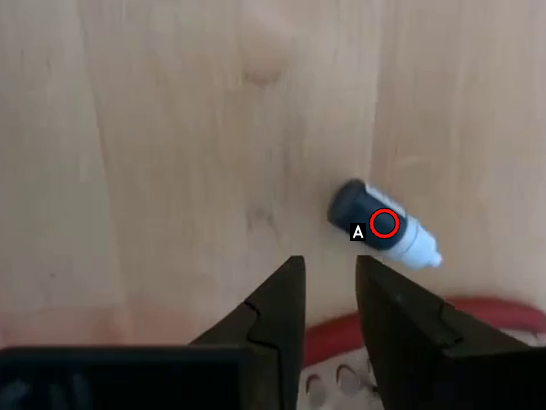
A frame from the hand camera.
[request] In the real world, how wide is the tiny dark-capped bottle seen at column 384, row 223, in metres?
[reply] about 0.02 m
